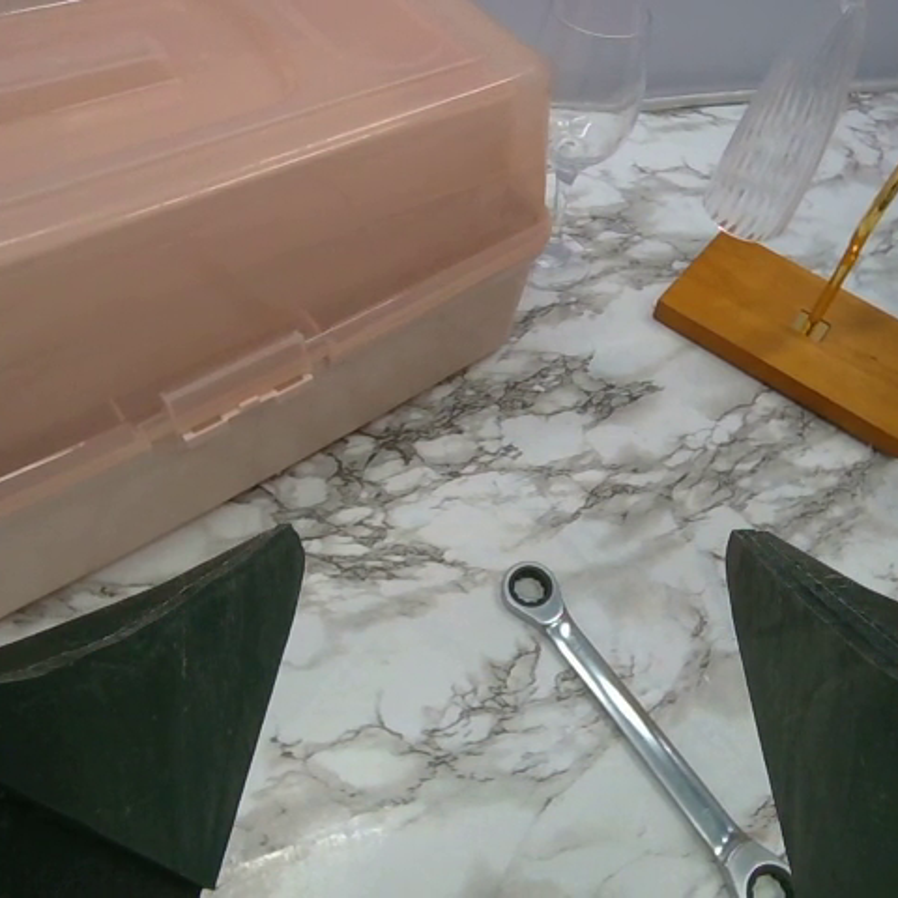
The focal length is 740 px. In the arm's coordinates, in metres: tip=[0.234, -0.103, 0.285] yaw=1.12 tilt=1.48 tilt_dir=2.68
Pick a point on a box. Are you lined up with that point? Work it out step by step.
Box: pixel (242, 223)
Where the gripper would land if lowered vertically: (451, 796)
Gap right in the image ≈ -0.110 m
Gap up in the image ≈ 0.184 m
Image right, in the arm's axes = (cos(yaw), sin(yaw)) = (cos(1.12), sin(1.12)) = (0.436, 0.900)
Image up, in the arm's axes = (-sin(yaw), cos(yaw)) = (-0.900, 0.436)
Move = gap right · image right + gap up · image up = -0.110 · (0.436, 0.900) + 0.184 · (-0.900, 0.436) = (-0.214, -0.019) m
New position = tip + move = (0.234, -0.103) + (-0.214, -0.019) = (0.020, -0.122) m
Distance to move = √((-0.214)² + (-0.019)²) = 0.215 m
Lined up (within 0.02 m)? 0.215 ≥ 0.02, so no
